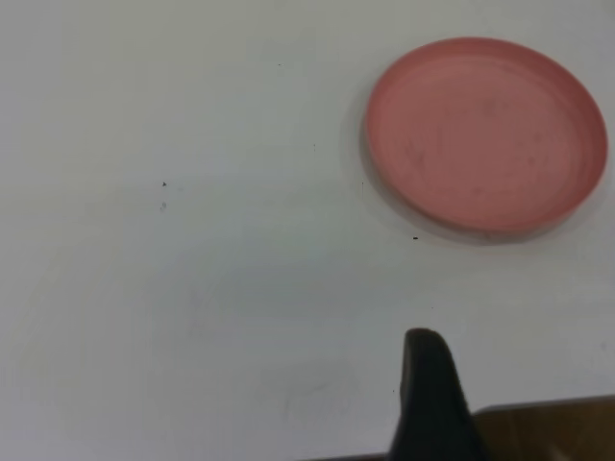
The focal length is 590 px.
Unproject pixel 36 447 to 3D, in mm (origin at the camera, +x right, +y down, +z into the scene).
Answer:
(-187, 142, 401)

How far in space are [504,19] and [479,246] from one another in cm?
25.0

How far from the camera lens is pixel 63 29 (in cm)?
56.8

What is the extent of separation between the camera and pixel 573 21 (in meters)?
0.575

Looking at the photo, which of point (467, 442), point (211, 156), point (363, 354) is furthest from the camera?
point (211, 156)

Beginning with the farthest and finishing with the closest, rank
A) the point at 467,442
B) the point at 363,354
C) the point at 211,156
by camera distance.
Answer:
the point at 211,156, the point at 363,354, the point at 467,442

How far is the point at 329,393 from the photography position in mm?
417

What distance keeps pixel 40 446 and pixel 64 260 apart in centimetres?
13.8

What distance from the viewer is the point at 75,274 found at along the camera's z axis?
0.457m

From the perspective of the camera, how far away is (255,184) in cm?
49.3

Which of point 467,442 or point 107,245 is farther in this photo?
point 107,245

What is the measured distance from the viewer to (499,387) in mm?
420

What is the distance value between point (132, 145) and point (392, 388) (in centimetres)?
29.7

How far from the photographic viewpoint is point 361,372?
42.4 cm

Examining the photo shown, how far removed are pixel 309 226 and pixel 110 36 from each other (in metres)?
0.277

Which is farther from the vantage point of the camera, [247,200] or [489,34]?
[489,34]

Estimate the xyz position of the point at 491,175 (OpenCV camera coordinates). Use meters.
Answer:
(0.149, -0.052, 0.495)

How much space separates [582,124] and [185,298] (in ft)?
1.196

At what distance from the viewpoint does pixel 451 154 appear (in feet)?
1.656

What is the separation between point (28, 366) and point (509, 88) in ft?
1.500

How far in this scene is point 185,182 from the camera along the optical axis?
0.494 meters

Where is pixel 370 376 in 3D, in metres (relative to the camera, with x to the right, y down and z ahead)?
(0.040, 0.100, 0.423)

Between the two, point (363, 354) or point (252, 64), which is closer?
point (363, 354)
